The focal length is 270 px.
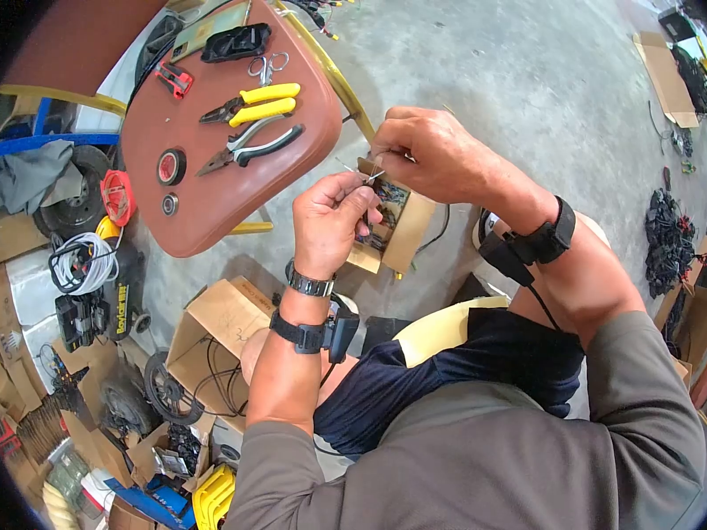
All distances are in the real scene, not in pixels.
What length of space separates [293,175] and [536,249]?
298 mm

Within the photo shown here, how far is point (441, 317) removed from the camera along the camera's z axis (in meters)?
0.530

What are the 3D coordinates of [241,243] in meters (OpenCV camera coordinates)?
(-0.365, -0.070, 0.828)

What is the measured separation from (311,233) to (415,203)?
1.297 ft

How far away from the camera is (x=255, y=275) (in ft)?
2.826

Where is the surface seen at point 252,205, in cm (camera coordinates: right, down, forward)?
(-14.0, -8.2, 35.1)

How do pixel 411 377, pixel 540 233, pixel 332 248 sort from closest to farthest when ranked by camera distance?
1. pixel 540 233
2. pixel 332 248
3. pixel 411 377

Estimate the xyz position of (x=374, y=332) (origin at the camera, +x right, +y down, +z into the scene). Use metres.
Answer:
(0.059, 0.189, 0.741)

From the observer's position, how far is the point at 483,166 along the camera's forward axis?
0.203m

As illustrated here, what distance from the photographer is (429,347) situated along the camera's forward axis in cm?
51.5

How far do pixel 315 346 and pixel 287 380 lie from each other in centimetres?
5.6

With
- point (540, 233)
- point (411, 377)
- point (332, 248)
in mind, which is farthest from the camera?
point (411, 377)

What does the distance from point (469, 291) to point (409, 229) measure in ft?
1.078

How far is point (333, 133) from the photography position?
0.317 m

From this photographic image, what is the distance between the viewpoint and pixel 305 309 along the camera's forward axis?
29.5 cm

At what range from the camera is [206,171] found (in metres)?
0.314

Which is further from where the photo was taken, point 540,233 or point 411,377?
point 411,377

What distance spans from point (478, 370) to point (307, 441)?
300 millimetres

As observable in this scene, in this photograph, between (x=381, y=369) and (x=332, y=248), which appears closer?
(x=332, y=248)

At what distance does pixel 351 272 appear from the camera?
810mm

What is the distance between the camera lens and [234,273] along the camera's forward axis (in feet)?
2.877

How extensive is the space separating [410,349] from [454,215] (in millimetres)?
406
